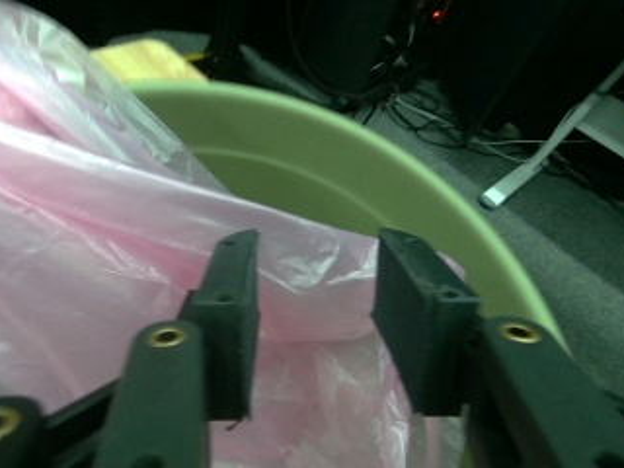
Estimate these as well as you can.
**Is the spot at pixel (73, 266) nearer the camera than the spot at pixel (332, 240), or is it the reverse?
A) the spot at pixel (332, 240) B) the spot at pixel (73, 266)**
B

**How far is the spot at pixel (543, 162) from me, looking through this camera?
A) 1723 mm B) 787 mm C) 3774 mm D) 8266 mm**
A

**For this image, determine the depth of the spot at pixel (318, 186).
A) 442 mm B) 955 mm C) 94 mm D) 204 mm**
D

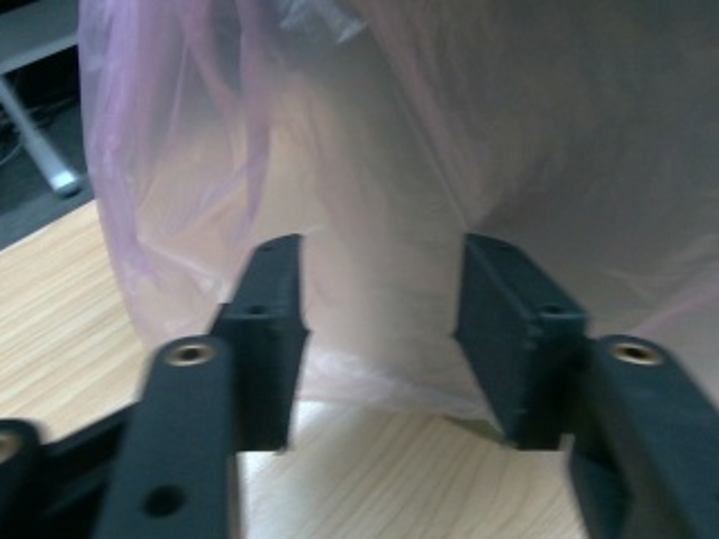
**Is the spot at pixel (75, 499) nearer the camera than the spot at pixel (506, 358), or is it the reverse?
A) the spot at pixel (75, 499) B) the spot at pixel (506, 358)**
A

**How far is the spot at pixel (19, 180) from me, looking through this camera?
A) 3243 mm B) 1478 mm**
B

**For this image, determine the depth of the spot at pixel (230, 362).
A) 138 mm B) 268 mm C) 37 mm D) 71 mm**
D

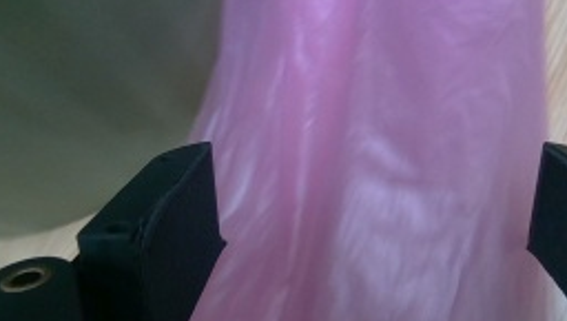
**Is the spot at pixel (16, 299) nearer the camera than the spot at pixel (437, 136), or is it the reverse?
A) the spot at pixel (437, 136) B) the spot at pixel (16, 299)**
B

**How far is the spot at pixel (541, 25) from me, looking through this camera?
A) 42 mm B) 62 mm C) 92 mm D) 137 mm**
D

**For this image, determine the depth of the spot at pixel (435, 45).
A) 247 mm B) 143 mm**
B

